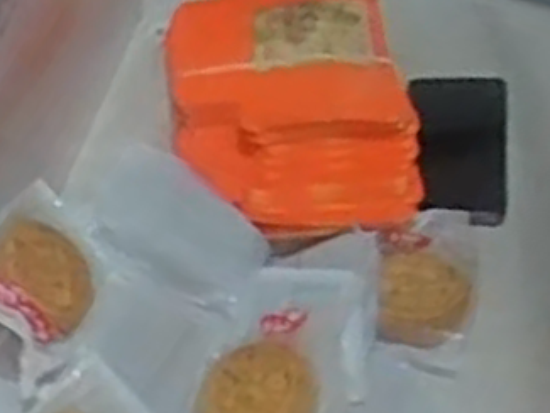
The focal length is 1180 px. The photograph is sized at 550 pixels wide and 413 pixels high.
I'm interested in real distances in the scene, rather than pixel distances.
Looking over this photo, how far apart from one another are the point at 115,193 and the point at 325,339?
0.542 feet

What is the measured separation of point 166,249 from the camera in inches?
29.31

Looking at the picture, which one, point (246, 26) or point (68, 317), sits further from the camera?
point (246, 26)

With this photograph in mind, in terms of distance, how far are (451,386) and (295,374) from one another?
104 mm

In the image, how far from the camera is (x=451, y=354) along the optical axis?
0.723 meters

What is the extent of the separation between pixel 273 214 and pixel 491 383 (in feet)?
0.605

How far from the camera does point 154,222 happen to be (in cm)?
74.7

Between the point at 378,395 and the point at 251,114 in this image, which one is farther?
the point at 251,114

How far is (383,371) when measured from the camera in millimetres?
694

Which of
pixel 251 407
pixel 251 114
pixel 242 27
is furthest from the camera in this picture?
pixel 242 27

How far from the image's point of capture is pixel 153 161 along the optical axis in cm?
76.5

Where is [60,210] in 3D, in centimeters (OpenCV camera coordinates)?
(-13.3, 0.3, 72.5)

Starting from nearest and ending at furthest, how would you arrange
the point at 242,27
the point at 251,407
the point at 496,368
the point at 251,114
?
the point at 251,407, the point at 496,368, the point at 251,114, the point at 242,27

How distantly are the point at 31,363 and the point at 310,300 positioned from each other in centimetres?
16.9

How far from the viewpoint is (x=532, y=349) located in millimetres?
750

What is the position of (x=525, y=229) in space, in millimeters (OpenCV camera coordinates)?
(171, 16, 825)

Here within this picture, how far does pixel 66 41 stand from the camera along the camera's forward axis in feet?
2.698

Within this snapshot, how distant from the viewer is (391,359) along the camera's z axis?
0.705 metres

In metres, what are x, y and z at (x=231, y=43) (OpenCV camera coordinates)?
(-0.035, -0.129, 0.934)

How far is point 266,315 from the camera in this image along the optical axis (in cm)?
71.0

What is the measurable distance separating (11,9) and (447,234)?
32.0 centimetres

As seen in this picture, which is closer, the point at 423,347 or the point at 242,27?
the point at 423,347

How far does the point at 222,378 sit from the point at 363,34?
0.339 metres
